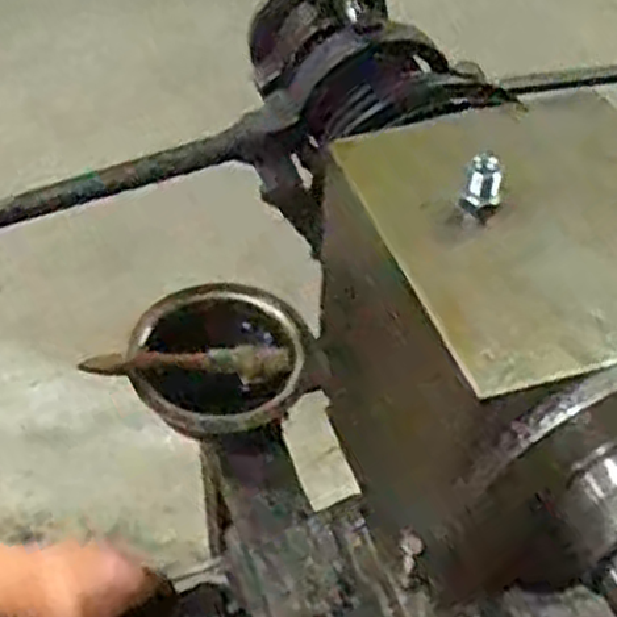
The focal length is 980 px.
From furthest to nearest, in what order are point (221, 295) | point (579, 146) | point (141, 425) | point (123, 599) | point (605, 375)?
point (141, 425), point (221, 295), point (123, 599), point (579, 146), point (605, 375)

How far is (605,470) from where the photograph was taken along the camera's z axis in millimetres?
423

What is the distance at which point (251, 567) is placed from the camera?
693mm

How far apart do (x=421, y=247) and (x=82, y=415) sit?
1.200 metres

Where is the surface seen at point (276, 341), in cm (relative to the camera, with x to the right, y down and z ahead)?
(-2.4, 2.4, 73.0)

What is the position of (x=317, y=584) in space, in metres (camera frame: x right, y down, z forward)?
(0.005, 0.183, 0.673)

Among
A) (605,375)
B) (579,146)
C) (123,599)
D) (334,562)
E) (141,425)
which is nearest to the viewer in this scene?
(605,375)

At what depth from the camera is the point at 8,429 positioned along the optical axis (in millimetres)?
1594

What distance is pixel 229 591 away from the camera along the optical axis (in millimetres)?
685

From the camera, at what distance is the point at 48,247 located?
1644mm

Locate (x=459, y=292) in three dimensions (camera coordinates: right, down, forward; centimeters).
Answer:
(7.8, -0.9, 51.7)

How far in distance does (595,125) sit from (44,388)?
4.266ft

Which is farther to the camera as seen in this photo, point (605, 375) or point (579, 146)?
point (579, 146)

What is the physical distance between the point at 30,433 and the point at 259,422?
100.2 centimetres

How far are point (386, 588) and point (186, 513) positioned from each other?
45.31 inches

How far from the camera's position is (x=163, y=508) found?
5.316ft

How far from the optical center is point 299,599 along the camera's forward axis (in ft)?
2.192

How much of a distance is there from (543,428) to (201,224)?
129.6 cm

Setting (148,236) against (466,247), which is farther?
(148,236)

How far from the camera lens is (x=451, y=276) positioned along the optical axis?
513 millimetres

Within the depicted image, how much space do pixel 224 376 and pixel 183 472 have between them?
0.945 m

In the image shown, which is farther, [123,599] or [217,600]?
[217,600]

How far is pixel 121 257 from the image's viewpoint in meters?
1.681
